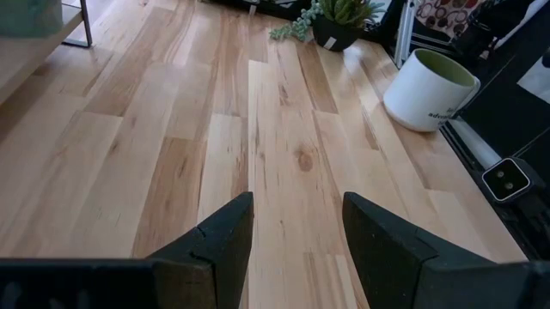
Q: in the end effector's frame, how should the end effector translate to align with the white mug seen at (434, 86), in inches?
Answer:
right: 7.8, then up: 0.7
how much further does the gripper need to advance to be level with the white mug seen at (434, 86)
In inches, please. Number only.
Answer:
11.2
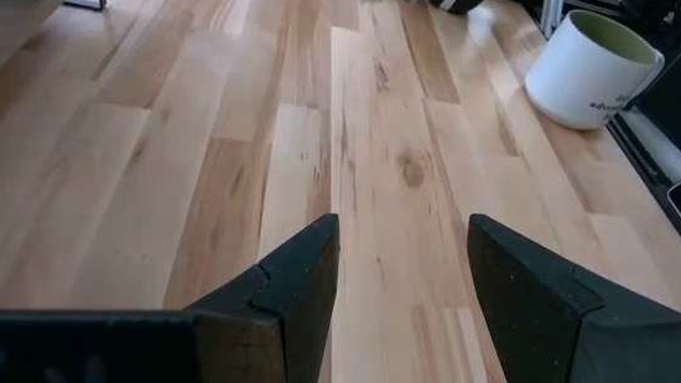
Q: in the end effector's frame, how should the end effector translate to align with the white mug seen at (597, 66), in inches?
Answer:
right: 7.8, then up: 0.5
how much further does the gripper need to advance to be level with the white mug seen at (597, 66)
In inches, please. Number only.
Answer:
11.2
